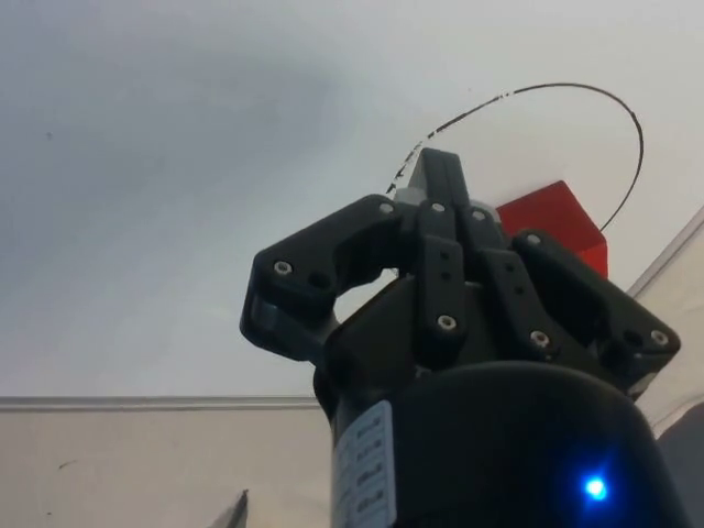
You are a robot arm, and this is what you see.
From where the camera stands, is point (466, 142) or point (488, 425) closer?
Looks like point (488, 425).
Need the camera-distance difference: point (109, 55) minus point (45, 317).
Around -10.3 centimetres, I think.
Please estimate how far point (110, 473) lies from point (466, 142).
Around 37.1 centimetres.
